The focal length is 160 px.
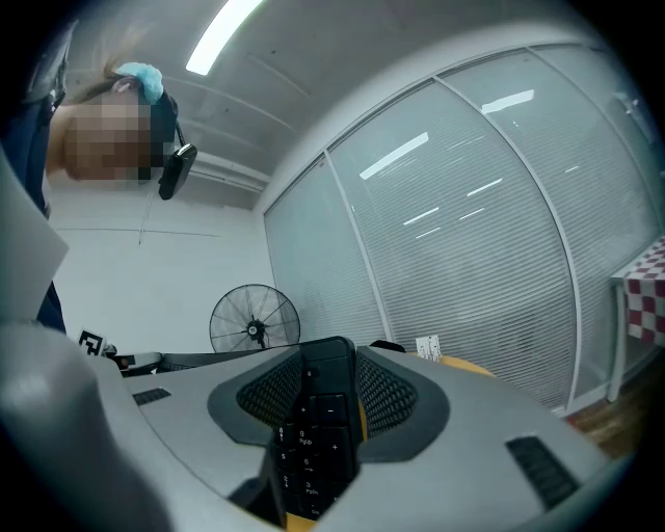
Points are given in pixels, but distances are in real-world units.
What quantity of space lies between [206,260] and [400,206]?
1.787 meters

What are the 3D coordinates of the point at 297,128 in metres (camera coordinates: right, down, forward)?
(-0.359, -1.405, 1.282)

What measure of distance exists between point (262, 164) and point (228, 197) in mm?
605

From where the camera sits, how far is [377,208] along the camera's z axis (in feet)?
2.914

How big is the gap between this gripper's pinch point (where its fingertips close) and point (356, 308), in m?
0.905

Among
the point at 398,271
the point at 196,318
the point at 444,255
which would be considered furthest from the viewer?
the point at 196,318

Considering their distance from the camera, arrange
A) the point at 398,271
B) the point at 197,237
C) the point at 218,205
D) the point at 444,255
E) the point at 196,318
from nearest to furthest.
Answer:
the point at 444,255 → the point at 398,271 → the point at 196,318 → the point at 197,237 → the point at 218,205

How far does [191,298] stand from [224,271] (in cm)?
43.4

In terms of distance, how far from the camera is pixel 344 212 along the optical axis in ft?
3.326

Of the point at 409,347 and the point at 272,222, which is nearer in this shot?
the point at 409,347

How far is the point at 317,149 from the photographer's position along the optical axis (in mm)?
1138

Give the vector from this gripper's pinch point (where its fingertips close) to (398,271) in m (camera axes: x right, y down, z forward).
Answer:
(0.369, -0.021, 0.722)

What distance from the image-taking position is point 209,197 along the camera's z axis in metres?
1.507

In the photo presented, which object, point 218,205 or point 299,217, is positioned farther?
point 218,205

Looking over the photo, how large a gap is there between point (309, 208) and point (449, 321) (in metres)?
1.195

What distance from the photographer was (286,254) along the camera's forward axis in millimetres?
1348

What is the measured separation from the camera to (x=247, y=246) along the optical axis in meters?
1.725

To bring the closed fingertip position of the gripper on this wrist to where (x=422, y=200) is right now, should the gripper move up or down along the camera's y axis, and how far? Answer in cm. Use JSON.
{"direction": "up", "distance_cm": 40.9}

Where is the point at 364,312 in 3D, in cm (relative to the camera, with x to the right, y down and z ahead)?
(19.4, 28.7, 94.1)

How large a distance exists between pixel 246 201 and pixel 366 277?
1906 mm

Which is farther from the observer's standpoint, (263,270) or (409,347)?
(263,270)

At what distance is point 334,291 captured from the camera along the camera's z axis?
3.503 ft

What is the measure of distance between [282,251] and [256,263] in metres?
0.561

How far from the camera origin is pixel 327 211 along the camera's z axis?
1087 millimetres

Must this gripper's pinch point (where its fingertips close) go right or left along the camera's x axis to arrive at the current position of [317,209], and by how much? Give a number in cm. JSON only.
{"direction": "left", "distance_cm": 10.9}

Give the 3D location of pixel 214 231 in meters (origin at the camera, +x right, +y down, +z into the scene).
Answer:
(-1.315, -0.387, 1.488)

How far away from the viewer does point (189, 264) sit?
1.227 metres
